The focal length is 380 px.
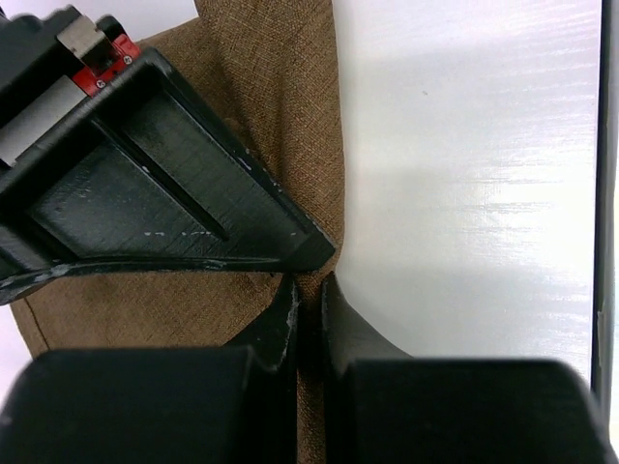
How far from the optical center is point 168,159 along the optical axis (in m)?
0.111

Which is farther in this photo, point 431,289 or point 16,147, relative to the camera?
point 431,289

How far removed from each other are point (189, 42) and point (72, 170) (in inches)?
4.07

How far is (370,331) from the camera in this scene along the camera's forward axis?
0.094 metres

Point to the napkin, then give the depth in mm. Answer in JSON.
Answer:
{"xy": [291, 87], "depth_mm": 149}

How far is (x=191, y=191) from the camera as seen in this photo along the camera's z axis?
0.372ft

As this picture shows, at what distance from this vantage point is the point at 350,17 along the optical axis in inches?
6.44

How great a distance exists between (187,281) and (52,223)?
0.297 feet

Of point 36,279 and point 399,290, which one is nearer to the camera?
point 36,279

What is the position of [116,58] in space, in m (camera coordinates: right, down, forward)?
(-0.055, -0.049, 0.105)

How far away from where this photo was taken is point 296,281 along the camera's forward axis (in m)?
0.138

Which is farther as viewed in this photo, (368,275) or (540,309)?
(368,275)

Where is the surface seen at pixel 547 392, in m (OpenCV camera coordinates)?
(0.020, 0.014, 0.032)

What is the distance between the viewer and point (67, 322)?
229 millimetres

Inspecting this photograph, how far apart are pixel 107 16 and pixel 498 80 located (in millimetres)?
128

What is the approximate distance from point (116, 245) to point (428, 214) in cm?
10.7

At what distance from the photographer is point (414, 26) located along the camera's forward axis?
15.0 cm

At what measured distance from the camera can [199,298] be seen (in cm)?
18.8
